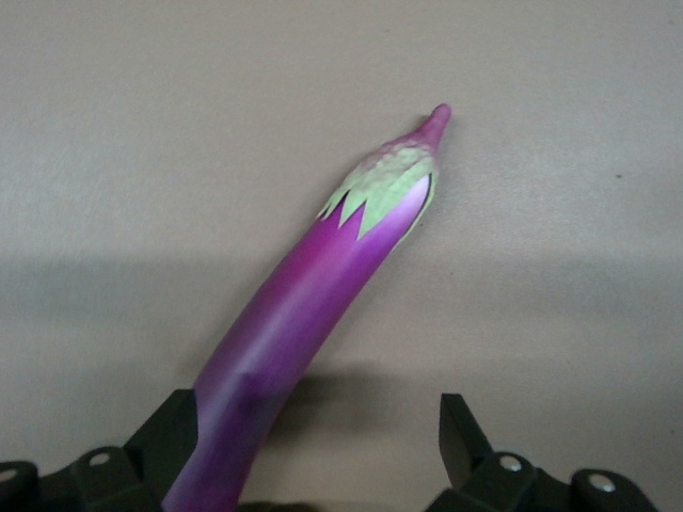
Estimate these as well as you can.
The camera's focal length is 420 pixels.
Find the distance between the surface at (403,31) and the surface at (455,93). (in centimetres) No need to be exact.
about 4 centimetres

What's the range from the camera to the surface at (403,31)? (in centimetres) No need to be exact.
about 20 centimetres

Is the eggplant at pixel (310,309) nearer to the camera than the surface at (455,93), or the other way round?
the eggplant at pixel (310,309)

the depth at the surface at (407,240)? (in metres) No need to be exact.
about 0.21 metres

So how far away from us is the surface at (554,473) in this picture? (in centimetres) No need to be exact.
about 21 centimetres

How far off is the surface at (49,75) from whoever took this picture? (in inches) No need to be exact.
about 8 inches

